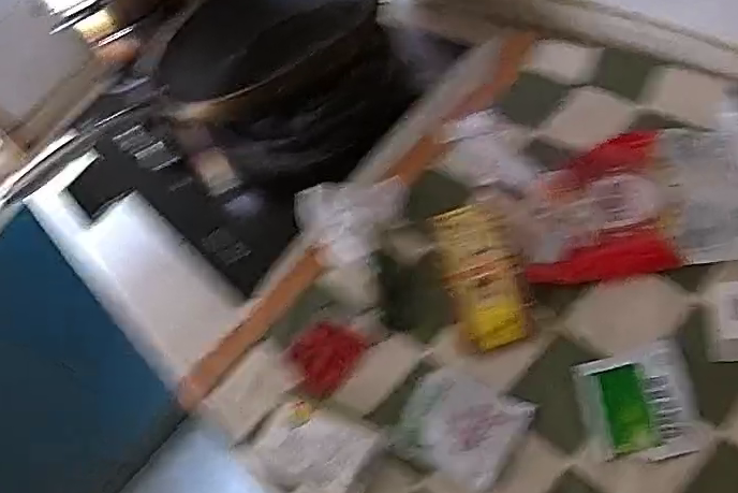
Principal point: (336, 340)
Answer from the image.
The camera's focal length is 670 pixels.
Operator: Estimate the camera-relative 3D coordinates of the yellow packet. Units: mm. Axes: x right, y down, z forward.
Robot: (113, -50, 487)
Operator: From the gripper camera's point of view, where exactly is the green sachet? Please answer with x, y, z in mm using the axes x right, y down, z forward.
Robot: (196, 36, 396)
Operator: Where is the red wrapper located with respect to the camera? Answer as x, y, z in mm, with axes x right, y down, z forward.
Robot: (-3, 8, 535)
